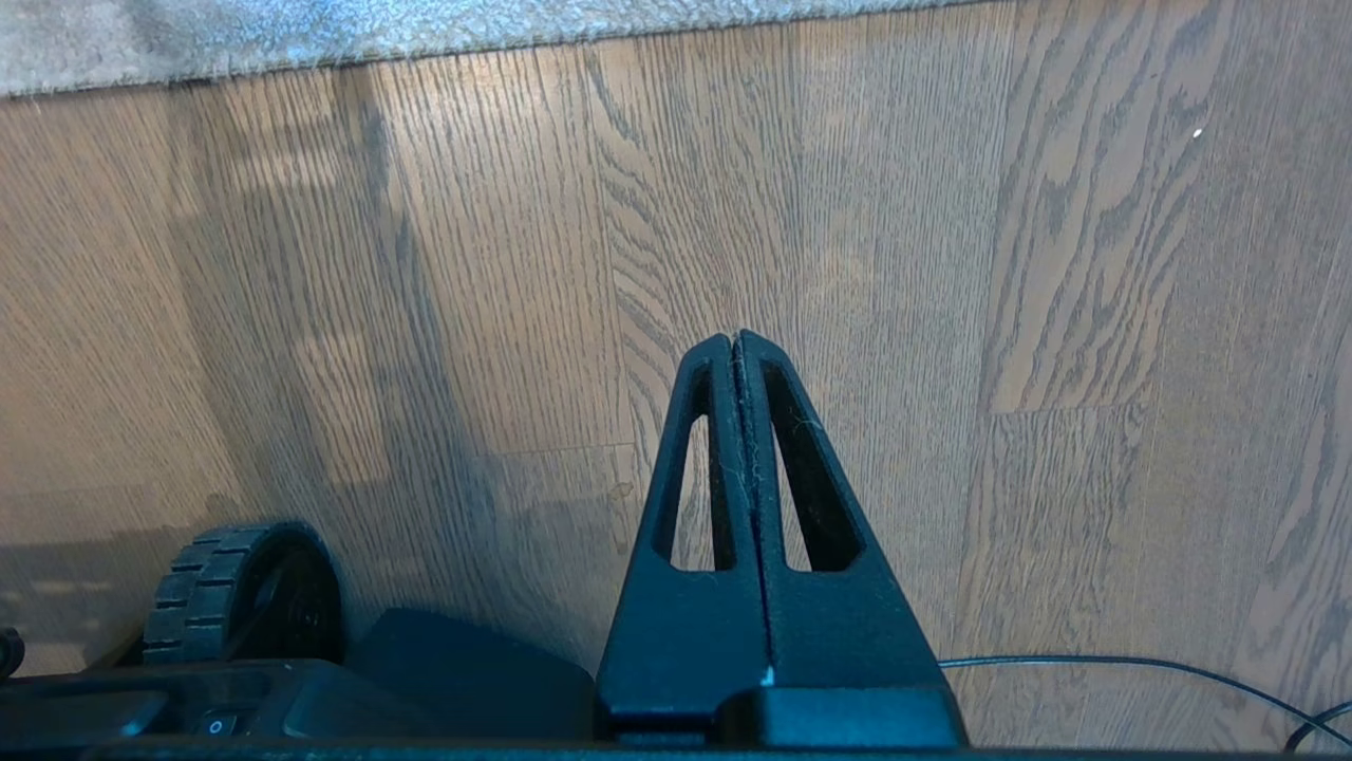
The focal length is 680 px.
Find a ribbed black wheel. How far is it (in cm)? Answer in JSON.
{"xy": [246, 598], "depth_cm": 44.0}
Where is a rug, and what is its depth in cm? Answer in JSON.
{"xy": [77, 43], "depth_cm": 38.3}
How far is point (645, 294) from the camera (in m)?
0.46
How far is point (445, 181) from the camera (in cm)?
42.7
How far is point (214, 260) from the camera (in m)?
0.45
